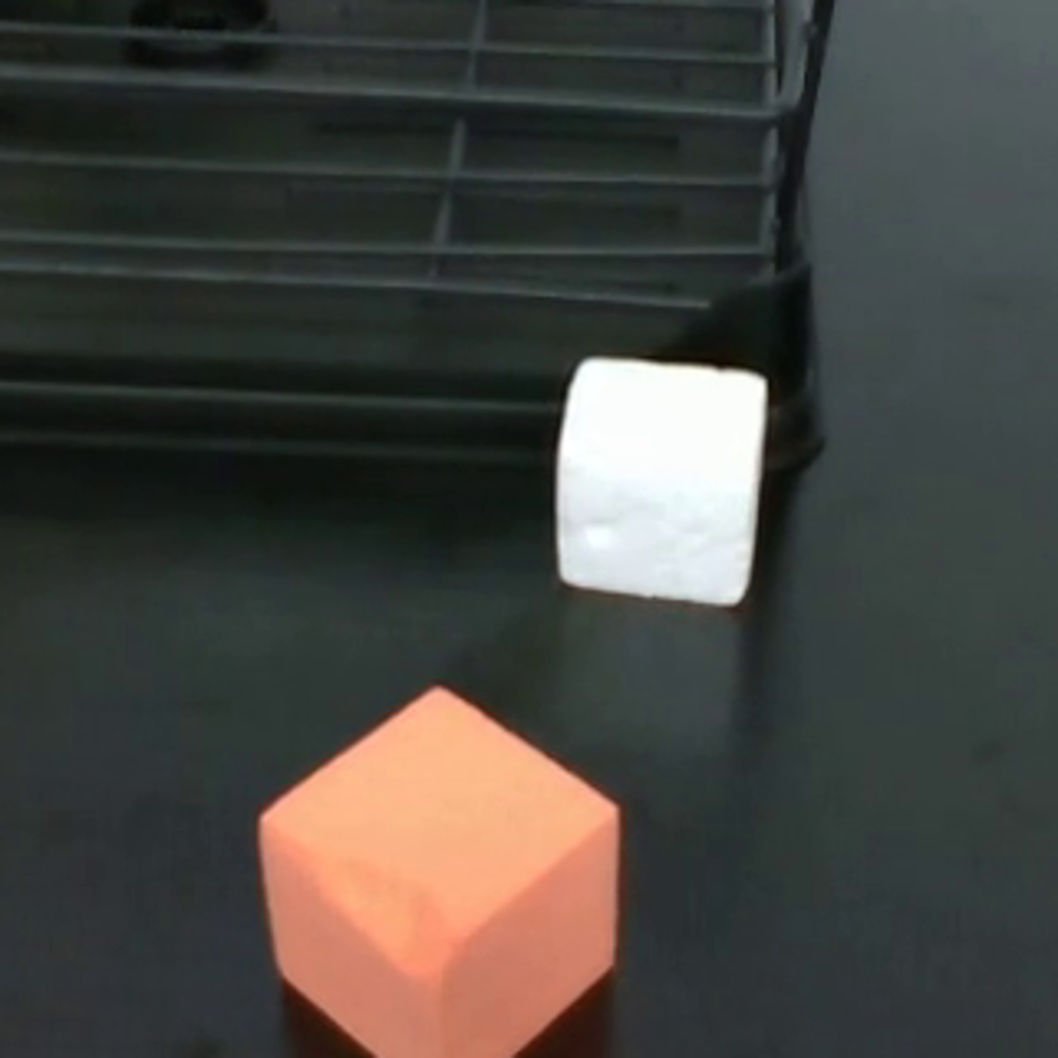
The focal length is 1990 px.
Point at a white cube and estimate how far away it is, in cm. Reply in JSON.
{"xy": [660, 469], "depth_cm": 35.5}
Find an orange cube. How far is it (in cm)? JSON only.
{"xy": [440, 868], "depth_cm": 27.2}
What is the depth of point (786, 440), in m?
0.398
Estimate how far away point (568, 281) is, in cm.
42.7
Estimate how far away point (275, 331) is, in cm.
40.4
